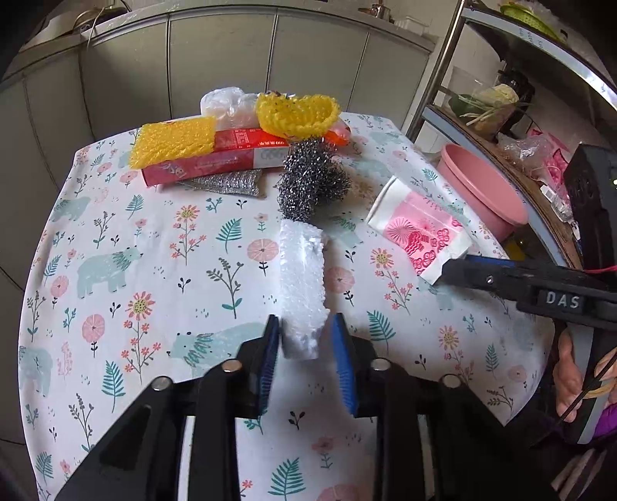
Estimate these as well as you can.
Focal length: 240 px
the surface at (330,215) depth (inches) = 8.0
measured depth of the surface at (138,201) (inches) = 6.9
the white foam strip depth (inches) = 5.7
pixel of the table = (116,231)
